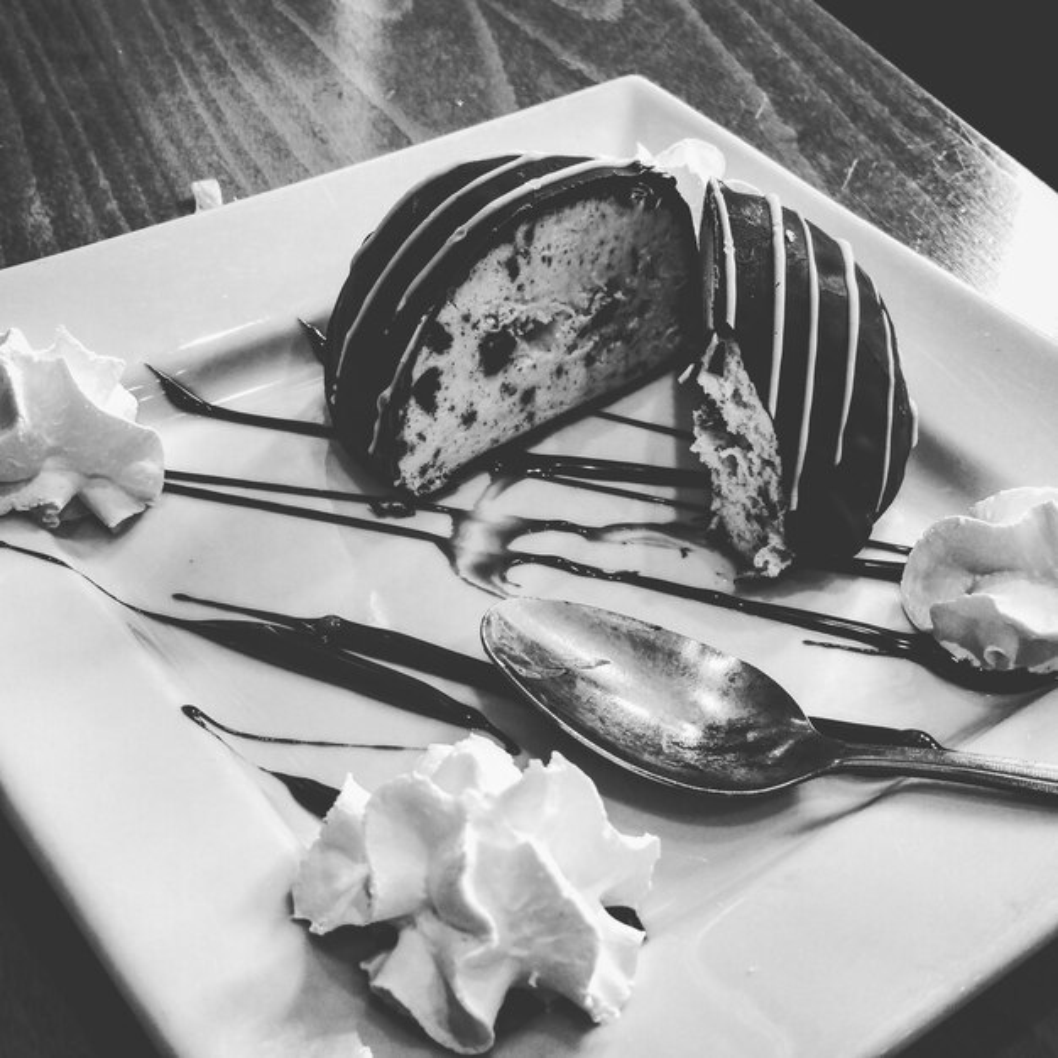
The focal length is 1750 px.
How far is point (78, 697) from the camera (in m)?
0.27
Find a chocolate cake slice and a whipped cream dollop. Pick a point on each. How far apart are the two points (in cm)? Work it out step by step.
Chocolate cake slice: pixel (812, 365), depth ≈ 30.7 cm
Whipped cream dollop: pixel (482, 888), depth ≈ 24.8 cm
Gap across the image ≈ 9.8 cm
Depth gap = 30.7 - 24.8 = 5.9 cm
Total distance = √(gap across the image² + depth gap²) = √(9.8² + 5.9²) = 11.4 cm
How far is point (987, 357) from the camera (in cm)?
34.3
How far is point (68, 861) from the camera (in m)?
0.25
